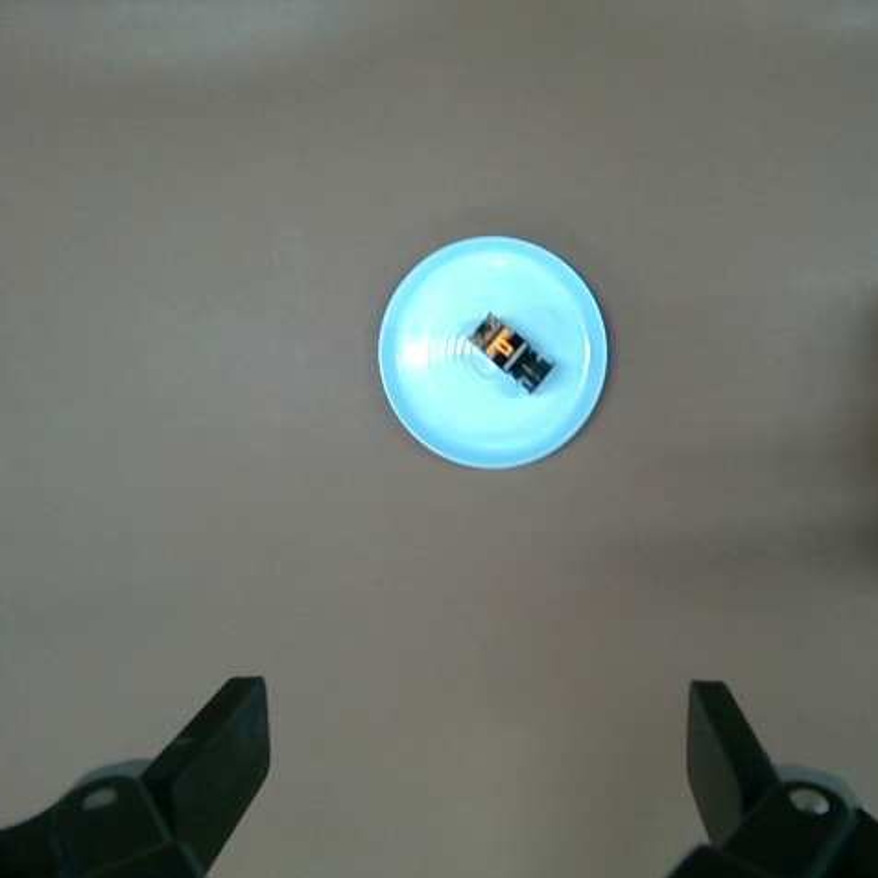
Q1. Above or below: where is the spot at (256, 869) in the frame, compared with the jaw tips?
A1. below

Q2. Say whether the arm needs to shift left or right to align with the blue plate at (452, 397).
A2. left

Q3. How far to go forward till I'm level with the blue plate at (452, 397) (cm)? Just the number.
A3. 43.7

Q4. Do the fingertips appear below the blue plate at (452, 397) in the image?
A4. yes

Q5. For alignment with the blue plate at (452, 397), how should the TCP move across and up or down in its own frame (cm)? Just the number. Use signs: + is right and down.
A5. [-4.8, -6.8]

